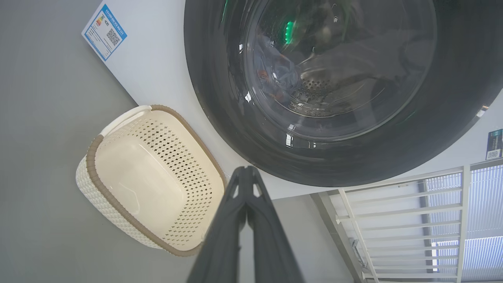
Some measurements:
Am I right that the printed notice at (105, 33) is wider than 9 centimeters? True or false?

false

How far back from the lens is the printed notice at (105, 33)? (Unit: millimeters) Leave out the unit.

386

